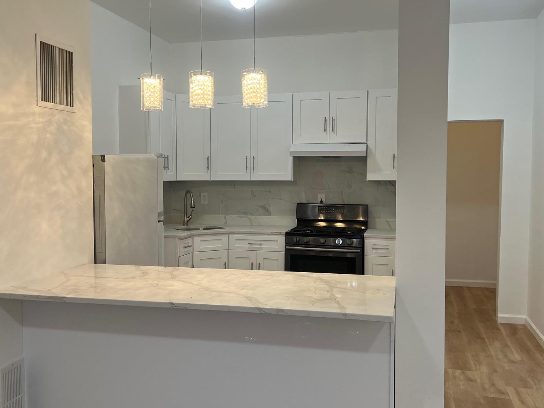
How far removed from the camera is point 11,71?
272cm

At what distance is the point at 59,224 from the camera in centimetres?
311

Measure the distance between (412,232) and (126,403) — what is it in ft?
5.46

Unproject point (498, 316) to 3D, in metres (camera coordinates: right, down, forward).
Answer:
(2.21, 1.10, 5.49)

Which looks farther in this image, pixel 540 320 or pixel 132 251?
pixel 540 320

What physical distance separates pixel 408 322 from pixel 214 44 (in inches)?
160

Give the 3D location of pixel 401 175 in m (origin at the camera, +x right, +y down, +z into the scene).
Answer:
(0.63, -0.14, 2.72)

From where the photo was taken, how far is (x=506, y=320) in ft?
18.0

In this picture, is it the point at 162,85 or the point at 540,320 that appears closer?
the point at 162,85

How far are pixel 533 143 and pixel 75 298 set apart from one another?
4416 mm

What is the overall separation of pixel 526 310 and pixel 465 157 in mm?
2450

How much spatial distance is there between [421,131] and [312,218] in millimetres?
3099

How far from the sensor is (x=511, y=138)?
17.5ft

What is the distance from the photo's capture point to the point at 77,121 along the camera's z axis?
3.28 metres

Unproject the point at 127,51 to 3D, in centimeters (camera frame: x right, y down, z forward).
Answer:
(-132, -138, 499)

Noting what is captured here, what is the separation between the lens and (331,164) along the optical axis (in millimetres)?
5716

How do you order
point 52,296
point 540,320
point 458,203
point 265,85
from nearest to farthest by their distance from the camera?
point 52,296, point 265,85, point 540,320, point 458,203

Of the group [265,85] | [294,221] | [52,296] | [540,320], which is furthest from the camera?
[294,221]

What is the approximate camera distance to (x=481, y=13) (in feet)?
16.4

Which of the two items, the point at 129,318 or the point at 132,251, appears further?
the point at 132,251

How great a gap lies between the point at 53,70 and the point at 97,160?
62 cm

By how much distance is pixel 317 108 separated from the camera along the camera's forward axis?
17.4 feet

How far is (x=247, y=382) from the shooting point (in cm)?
263
